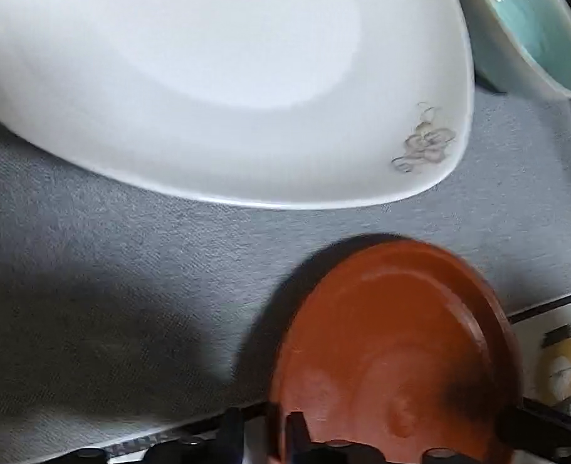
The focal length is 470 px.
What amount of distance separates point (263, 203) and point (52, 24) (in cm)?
9.9

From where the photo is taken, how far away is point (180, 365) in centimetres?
15.3

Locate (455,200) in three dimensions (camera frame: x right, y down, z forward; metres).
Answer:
(0.086, -0.018, 0.228)

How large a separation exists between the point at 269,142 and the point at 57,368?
0.346 feet

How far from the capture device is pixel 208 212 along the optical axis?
0.17 meters

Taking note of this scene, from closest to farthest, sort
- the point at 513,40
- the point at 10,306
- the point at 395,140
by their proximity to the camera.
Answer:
the point at 10,306 < the point at 395,140 < the point at 513,40

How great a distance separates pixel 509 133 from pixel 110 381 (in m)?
0.26

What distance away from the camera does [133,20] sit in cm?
16.0

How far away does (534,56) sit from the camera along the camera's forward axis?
28.8 cm

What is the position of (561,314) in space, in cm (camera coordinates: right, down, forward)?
(17.7, 4.6, 26.0)

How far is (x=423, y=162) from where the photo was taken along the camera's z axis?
0.17 meters

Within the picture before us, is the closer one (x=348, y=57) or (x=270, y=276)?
(x=270, y=276)

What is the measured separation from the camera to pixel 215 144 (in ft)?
0.51

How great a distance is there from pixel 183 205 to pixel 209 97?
41 mm

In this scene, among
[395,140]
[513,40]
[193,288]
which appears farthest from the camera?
[513,40]

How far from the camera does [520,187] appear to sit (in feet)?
0.85

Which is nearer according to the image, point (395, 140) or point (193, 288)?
point (193, 288)

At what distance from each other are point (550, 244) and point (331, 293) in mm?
176

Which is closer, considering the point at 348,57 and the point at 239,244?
the point at 239,244

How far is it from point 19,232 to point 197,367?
7.7 centimetres

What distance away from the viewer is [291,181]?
0.506ft

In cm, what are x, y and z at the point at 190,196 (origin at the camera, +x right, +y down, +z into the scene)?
(-2.5, -1.0, 12.6)

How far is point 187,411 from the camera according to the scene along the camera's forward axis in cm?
15.1
